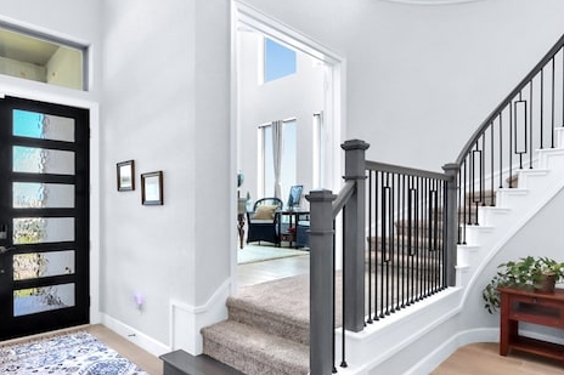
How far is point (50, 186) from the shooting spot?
3.56 meters

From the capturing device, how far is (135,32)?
3385mm

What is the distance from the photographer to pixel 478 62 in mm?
5214

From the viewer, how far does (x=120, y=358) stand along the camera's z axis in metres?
2.87

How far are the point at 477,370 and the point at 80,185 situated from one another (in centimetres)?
395

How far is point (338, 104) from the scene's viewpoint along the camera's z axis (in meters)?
4.28

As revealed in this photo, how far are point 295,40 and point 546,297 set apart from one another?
299cm

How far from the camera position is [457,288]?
3405 millimetres

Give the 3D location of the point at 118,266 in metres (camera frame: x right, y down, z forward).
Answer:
(-1.63, 0.79, 3.54)

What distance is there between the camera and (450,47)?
5283 mm

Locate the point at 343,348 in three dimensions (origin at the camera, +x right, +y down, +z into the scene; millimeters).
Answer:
(335, 904, 2080)

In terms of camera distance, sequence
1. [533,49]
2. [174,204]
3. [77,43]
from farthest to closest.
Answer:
[533,49], [77,43], [174,204]

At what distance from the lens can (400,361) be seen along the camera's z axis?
8.21 feet

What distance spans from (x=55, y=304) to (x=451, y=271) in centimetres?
381

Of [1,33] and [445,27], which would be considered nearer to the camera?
[1,33]

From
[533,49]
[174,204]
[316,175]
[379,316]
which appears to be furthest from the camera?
[316,175]

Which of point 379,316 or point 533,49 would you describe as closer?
point 379,316

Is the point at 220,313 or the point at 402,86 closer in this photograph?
the point at 220,313

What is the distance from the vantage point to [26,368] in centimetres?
261

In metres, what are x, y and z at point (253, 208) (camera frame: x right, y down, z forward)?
(-0.69, 0.50, 8.70)

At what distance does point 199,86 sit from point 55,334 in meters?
2.76

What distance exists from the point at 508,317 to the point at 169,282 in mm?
2773

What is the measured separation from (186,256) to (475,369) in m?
2.37
